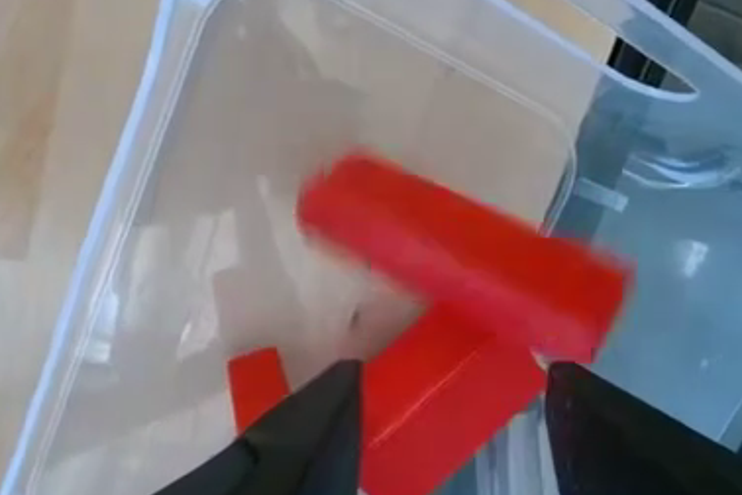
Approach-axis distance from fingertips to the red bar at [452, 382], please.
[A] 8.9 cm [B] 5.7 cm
[B]

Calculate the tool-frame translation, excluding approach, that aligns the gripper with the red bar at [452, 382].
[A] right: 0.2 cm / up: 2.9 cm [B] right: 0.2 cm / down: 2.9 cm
[B]

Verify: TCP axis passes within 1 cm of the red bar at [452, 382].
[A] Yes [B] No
[B]

